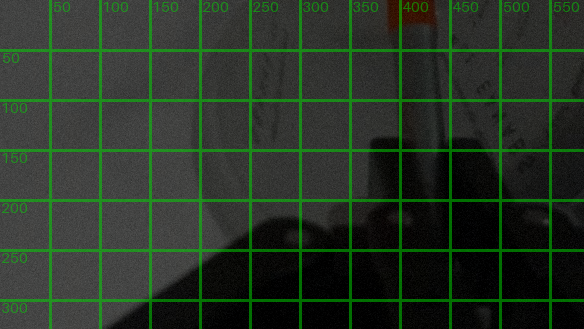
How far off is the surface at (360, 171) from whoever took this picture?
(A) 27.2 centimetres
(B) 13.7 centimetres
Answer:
A
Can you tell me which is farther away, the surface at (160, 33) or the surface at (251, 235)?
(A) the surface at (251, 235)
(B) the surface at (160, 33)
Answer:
B
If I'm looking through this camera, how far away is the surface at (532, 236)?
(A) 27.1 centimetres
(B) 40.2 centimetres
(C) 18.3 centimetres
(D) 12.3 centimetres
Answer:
D
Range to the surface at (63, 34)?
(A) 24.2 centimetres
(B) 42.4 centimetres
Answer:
A
